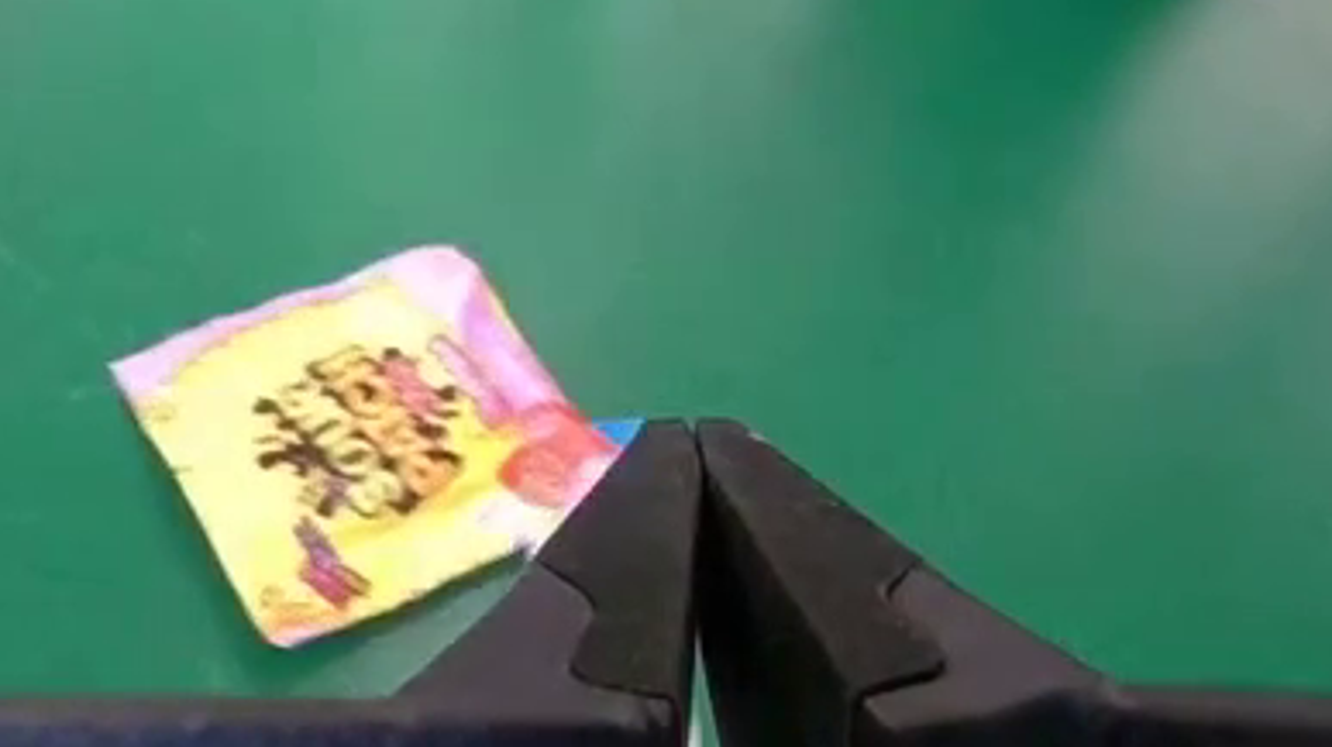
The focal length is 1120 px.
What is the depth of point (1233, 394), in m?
0.310
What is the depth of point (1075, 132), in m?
0.362
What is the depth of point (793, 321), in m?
0.284
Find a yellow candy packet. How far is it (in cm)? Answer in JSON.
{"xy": [380, 449], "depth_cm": 22.3}
